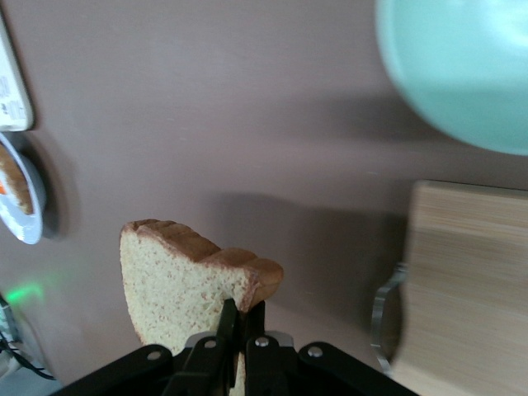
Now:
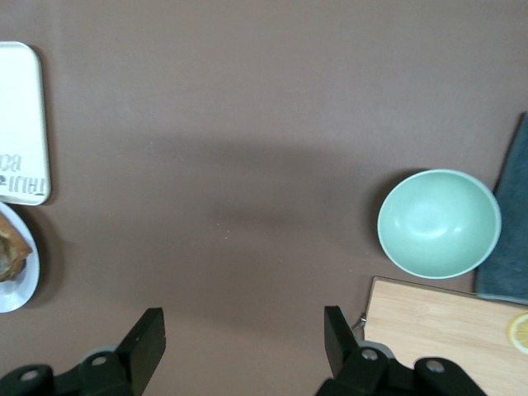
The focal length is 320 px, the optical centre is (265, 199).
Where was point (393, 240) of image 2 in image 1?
[443, 76]
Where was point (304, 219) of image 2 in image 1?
[275, 83]
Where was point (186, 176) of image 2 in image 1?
[123, 54]
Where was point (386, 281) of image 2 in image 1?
[442, 188]
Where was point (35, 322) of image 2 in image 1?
[65, 255]
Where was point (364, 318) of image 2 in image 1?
[401, 265]
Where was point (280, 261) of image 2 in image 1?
[254, 166]
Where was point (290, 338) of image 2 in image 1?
[288, 291]
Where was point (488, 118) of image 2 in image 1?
out of view
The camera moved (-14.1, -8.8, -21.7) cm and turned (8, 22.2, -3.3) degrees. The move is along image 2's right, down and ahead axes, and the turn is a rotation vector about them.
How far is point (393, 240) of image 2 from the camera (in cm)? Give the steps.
Match in image 1: (443, 76)
Lens distortion: small
Corrected for the turn = (443, 76) rotated by (-8, -22.2, 3.3) degrees = (304, 142)
Parallax in y = 142 − 240 = -98 px
Pixels from centre = 142 − 199 = -57 px
Depth = (focal length × move down − pixels from centre × move ahead) ÷ parallax = (320 × (-8.8) − (-57) × (-21.7)) ÷ (-98) = (-2816 − 1236.9) ÷ (-98) = -4052.9 ÷ (-98) = 41.4 cm
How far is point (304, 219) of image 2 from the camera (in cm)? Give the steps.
Match in image 1: (275, 83)
Lens distortion: small
Corrected for the turn = (275, 83) rotated by (-8, -22.2, 3.3) degrees = (154, 124)
Parallax in x = 154 − 304 = -150 px
Pixels from centre = 154 − 265 = -111 px
Depth = (focal length × move right − pixels from centre × move ahead) ÷ parallax = (320 × (-14.1) − (-111) × (-21.7)) ÷ (-150) = (-4512 − 2408.7) ÷ (-150) = -6920.7 ÷ (-150) = 46.1 cm
